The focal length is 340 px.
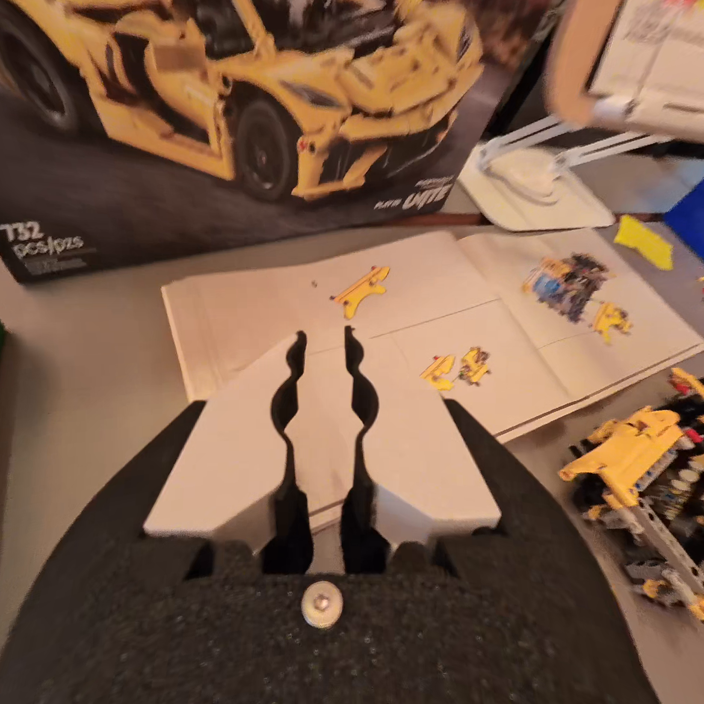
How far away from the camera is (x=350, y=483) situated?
20.9cm

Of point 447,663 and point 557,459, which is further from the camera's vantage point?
point 557,459

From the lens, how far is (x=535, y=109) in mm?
2273

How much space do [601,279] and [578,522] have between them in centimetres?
29.5

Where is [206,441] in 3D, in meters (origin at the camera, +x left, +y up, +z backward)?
(0.035, -0.021, -0.078)

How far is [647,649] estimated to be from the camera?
0.702ft

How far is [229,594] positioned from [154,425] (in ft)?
0.584

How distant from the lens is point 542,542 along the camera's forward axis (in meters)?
0.063

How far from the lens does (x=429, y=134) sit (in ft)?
0.983

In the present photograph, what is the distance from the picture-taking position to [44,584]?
0.051 meters

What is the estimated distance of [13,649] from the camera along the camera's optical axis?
0.044 meters

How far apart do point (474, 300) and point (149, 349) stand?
0.843 ft

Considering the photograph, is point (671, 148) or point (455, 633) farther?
point (671, 148)

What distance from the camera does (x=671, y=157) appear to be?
0.730 m

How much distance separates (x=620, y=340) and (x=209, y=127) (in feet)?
1.343

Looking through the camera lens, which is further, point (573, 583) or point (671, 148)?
point (671, 148)

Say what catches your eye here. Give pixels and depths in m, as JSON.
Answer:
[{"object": "grey table", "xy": [88, 380], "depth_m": 0.198}, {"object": "open instruction booklet", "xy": [430, 322], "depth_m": 0.287}]

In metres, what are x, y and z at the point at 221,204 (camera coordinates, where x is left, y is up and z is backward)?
(0.094, 0.105, -0.246)
